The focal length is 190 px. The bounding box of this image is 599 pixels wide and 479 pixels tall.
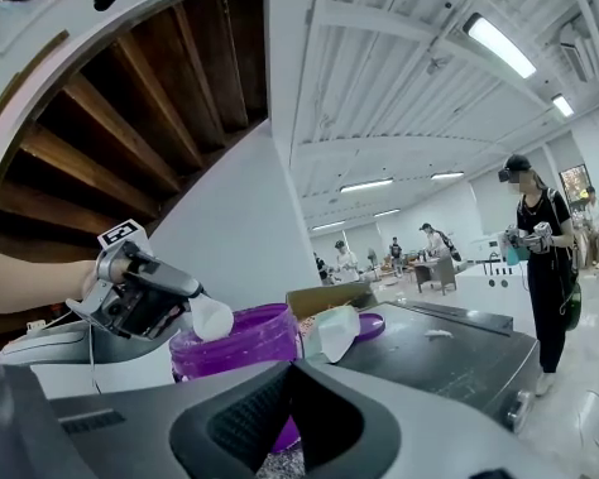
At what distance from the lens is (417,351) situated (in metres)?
0.283

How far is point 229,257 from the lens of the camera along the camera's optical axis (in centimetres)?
149.4

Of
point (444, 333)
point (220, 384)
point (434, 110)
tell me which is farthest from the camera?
point (434, 110)

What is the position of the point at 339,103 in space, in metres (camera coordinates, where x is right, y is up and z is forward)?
(0.421, 1.475, 1.852)

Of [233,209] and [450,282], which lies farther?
[450,282]

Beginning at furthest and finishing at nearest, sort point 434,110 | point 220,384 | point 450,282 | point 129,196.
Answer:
1. point 450,282
2. point 434,110
3. point 129,196
4. point 220,384

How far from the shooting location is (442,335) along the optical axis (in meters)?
0.301

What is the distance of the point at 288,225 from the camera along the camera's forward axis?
165.5 centimetres

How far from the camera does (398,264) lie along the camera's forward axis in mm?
4042

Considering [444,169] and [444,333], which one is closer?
[444,333]

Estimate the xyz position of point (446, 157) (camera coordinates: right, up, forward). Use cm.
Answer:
(308.9, 183.4, 339.2)

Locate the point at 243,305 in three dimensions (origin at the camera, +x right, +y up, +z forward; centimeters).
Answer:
(-46.2, -52.9, 145.2)

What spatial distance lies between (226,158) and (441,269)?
4044mm

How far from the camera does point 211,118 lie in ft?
4.041

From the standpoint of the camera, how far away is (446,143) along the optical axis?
2881mm

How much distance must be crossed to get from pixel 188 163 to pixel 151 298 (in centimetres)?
156.4

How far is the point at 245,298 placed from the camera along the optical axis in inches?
57.72

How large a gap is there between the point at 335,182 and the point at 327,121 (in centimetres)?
169.5

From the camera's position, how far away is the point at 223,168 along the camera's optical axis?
1.597m

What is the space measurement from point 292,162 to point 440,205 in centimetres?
385.1

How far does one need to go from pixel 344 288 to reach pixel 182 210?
56.01 inches

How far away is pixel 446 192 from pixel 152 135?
545.3 centimetres

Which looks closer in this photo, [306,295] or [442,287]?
[306,295]
